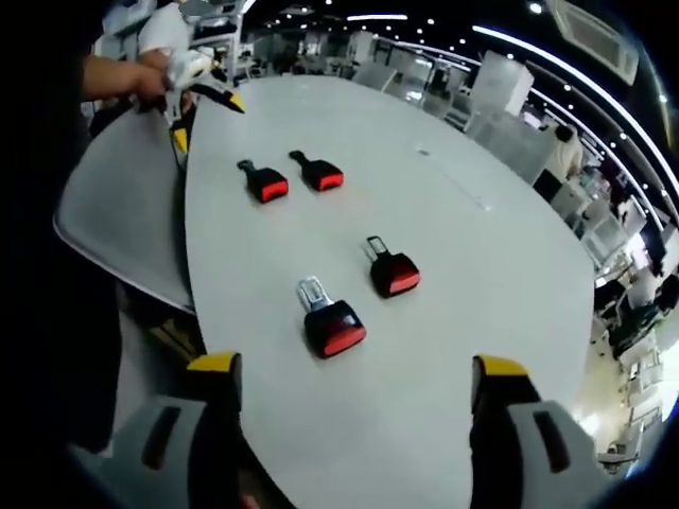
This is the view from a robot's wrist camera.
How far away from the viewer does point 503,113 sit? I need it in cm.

75.2 cm

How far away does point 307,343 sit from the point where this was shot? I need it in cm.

21.4 cm

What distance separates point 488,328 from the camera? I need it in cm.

26.0 cm

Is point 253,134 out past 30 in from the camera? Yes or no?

no

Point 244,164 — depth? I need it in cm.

37.6 cm

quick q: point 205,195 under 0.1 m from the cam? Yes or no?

no

